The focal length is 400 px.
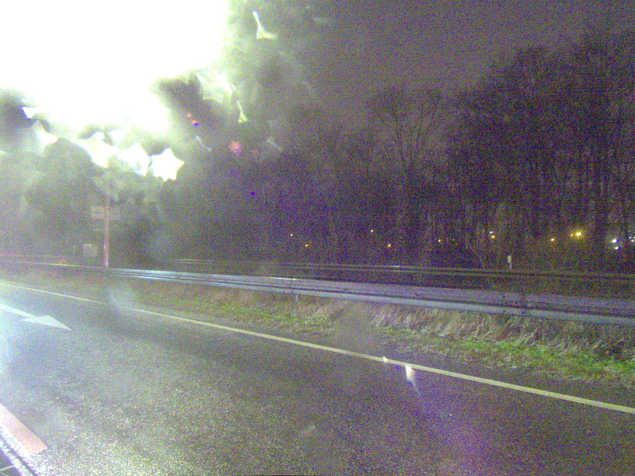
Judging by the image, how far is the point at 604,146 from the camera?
29.5 meters

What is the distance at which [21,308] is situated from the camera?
8988 mm

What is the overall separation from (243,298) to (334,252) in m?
17.7

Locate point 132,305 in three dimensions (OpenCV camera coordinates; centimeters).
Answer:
(-445, 158, 924)

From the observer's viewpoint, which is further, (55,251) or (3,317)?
(55,251)

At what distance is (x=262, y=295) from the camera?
29.3 ft

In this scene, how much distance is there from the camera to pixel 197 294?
953cm

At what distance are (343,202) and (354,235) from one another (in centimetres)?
452

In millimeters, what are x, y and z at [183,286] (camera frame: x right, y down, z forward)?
(-3701, 1300, 10727)

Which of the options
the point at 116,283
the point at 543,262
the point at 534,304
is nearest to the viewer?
the point at 534,304

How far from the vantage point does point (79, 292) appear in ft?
38.2

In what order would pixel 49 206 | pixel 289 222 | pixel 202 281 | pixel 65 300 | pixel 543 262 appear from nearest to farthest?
pixel 202 281, pixel 65 300, pixel 543 262, pixel 289 222, pixel 49 206

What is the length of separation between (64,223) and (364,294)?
54.5 metres

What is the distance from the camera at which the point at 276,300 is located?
29.4 ft

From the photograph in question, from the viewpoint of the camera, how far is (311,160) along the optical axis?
2538cm

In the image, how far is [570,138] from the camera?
2339cm

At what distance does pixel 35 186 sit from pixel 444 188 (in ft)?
207

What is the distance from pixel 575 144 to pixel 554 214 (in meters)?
4.47

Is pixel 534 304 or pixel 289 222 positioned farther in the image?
pixel 289 222

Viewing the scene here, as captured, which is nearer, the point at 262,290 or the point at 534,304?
the point at 534,304

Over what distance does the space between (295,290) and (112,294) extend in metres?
6.70

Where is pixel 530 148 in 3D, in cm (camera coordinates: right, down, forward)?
(1466, -606, 2854)

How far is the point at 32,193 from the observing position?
5956 centimetres
